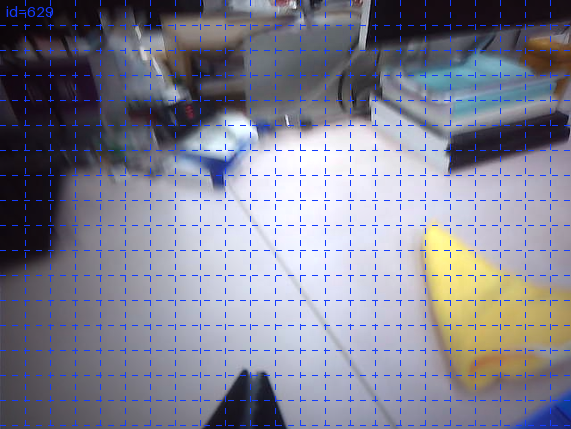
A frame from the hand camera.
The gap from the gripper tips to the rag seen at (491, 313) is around 34 centimeters.
